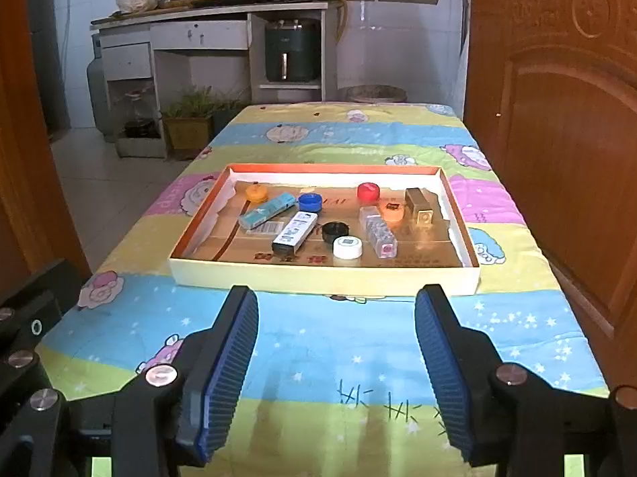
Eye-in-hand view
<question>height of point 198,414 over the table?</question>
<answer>About 19.2 centimeters.</answer>
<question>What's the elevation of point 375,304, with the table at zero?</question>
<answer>About 0.0 centimeters.</answer>
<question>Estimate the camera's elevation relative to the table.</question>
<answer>About 26.6 centimeters.</answer>
